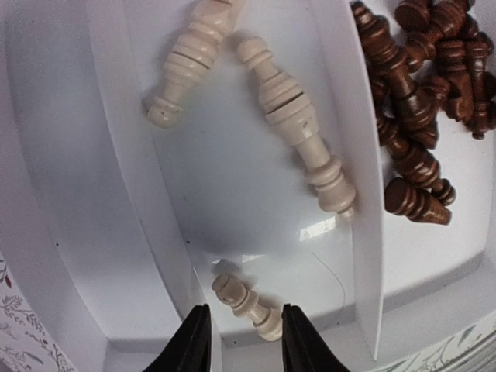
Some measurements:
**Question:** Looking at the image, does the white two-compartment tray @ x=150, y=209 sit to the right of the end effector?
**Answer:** no

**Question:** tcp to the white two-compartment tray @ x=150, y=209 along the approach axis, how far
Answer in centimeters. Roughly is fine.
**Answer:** 2 cm

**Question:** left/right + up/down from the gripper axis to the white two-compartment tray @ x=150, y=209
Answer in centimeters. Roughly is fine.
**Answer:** 4 cm left; 4 cm up

